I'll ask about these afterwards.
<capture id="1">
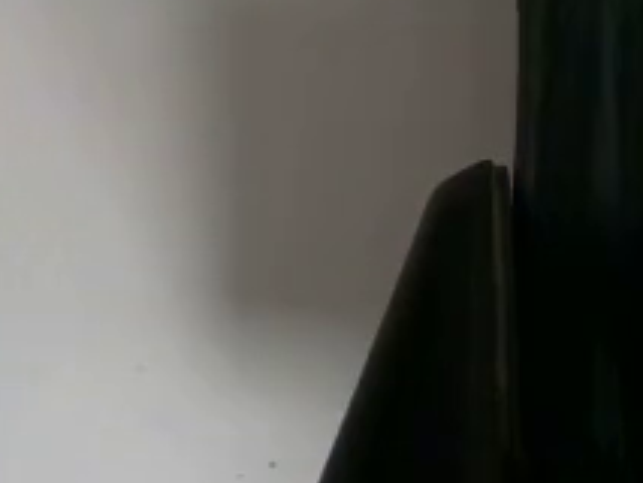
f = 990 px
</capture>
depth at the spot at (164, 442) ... 18cm.
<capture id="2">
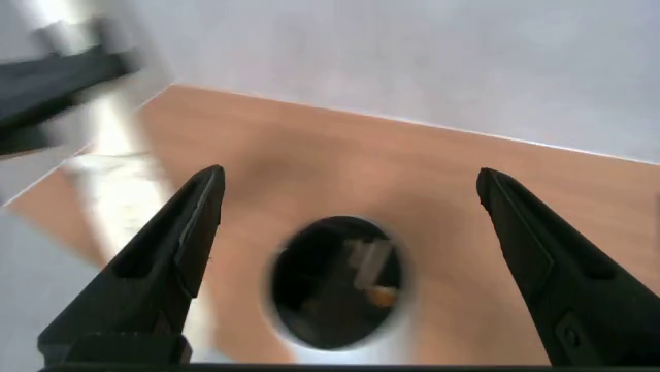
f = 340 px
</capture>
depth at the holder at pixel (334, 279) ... 34cm.
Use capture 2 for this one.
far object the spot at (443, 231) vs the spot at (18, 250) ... The spot at (18, 250).
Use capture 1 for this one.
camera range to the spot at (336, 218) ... 16cm.
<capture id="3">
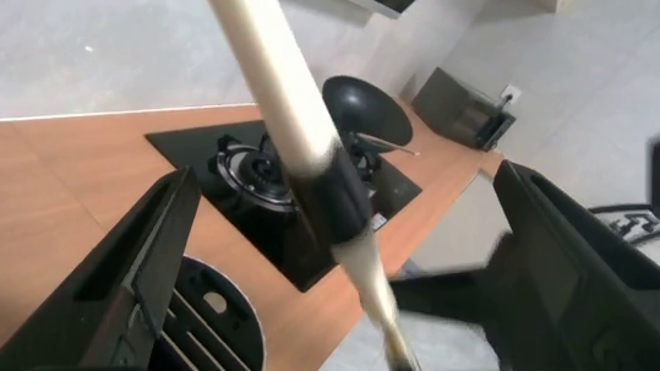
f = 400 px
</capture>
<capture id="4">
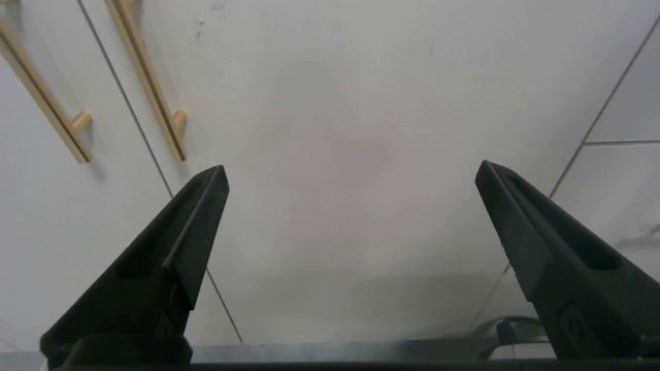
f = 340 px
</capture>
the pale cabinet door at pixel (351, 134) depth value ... 28cm.
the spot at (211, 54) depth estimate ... 23cm.
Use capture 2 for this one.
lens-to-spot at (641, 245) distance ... 50cm.
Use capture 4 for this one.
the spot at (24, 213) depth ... 33cm.
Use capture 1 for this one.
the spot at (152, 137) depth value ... 17cm.
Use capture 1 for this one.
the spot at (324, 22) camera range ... 16cm.
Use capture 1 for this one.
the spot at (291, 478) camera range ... 17cm.
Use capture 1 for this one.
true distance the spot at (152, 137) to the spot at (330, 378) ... 5cm.
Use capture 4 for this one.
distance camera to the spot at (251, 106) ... 26cm.
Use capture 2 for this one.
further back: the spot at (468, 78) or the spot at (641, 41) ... The spot at (468, 78).
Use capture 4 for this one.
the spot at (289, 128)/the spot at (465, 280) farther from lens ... The spot at (465, 280).
